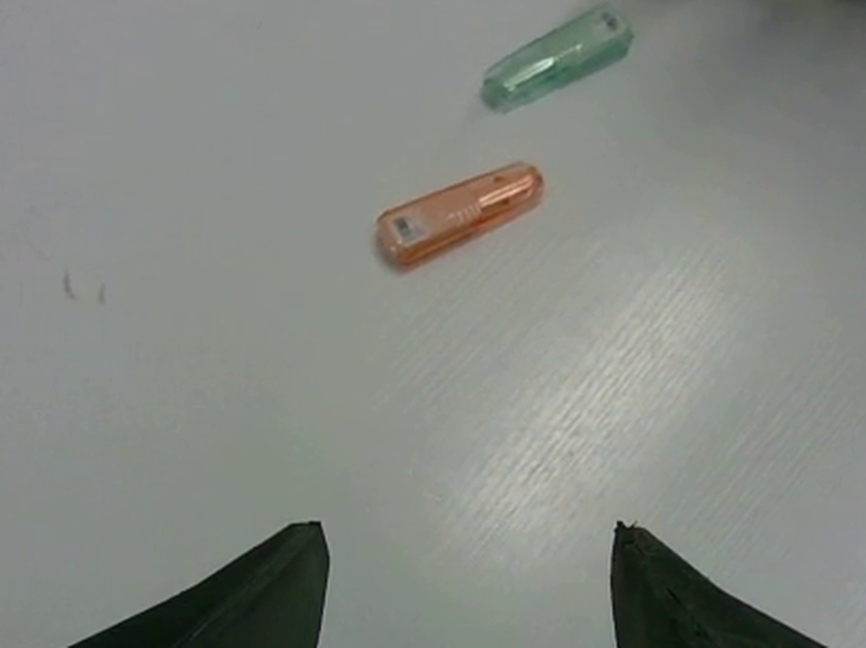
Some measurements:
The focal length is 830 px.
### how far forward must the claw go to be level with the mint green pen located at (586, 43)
Still 34.8 centimeters.

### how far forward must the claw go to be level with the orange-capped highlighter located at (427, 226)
Still 24.7 centimeters.

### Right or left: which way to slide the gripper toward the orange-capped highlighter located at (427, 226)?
The answer is left.

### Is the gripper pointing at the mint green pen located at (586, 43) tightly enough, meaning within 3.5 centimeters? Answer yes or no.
No.

